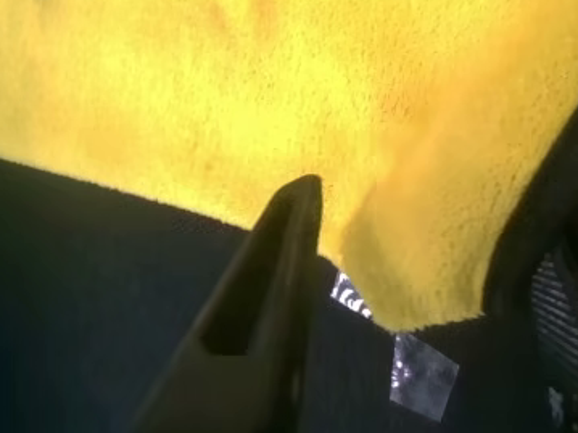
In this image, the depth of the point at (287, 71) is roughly 6 in.
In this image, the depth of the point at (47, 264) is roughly 9 in.
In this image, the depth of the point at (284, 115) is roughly 6 in.
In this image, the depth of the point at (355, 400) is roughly 7 in.
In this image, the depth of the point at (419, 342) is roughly 6 in.
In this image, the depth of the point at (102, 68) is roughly 7 in.
